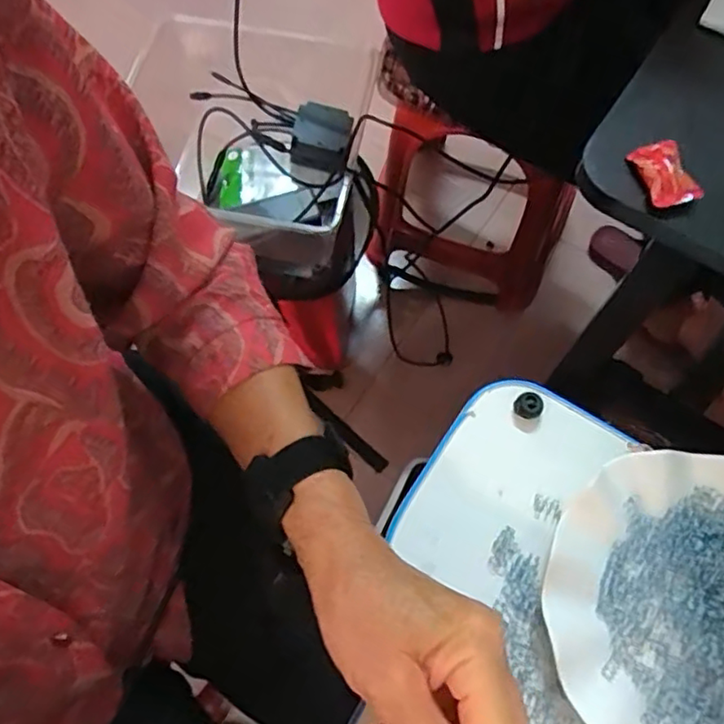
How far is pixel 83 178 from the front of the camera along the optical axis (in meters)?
0.276

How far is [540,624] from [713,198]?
10.69 inches

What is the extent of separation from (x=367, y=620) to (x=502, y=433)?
18.5 cm

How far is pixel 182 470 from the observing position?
464 mm

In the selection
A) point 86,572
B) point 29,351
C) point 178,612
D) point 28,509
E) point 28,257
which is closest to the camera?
point 28,257

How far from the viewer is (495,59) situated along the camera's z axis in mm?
687

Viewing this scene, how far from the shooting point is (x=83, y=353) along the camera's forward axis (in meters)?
0.277

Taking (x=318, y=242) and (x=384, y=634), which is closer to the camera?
(x=384, y=634)

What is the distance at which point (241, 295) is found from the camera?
14.41 inches

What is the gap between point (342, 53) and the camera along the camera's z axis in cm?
82.0

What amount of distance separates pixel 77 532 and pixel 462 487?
0.232 m

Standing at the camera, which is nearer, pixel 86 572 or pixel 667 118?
pixel 86 572

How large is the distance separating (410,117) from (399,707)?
0.804 m

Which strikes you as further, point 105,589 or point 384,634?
point 105,589

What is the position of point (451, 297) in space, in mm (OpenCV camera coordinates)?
(173, -124, 1194)

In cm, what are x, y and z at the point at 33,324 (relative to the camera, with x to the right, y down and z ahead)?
(-14.1, -1.6, 26.4)

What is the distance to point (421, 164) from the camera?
1347mm

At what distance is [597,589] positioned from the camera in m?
0.361

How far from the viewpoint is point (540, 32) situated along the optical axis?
0.643 meters

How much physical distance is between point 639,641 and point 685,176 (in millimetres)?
270

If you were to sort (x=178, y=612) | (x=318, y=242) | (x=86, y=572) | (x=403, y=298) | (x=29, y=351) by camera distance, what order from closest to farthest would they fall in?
(x=29, y=351) < (x=86, y=572) < (x=178, y=612) < (x=318, y=242) < (x=403, y=298)

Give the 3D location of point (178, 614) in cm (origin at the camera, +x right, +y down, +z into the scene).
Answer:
(-13.8, 19.0, 46.3)

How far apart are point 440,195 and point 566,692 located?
118.4cm
